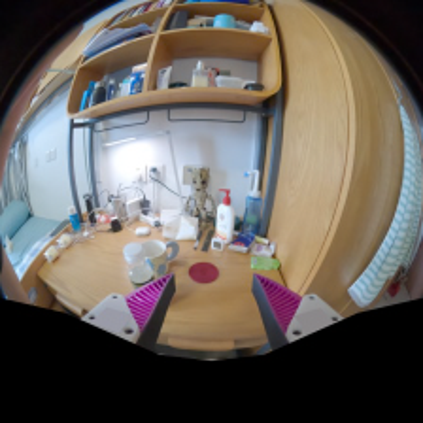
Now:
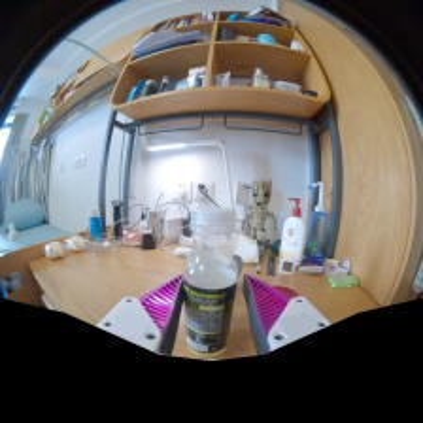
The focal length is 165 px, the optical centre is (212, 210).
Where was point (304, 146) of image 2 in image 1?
[252, 128]
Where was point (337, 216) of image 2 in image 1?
[269, 202]
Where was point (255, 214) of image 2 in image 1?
[196, 197]
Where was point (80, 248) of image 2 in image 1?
[68, 244]
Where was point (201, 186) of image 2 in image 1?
[153, 168]
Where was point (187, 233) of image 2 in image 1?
[145, 212]
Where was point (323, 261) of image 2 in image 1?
[252, 241]
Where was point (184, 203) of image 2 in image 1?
[140, 186]
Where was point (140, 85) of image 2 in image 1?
[91, 88]
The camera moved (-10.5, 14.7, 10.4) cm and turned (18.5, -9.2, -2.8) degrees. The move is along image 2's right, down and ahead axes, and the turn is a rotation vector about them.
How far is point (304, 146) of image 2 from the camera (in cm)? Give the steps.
In image 1: (252, 128)
Lens distortion: too large to triangulate
Depth ≈ 61.7 cm
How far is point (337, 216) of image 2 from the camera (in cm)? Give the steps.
In image 1: (269, 202)
Lens distortion: too large to triangulate
Depth ≈ 42.0 cm
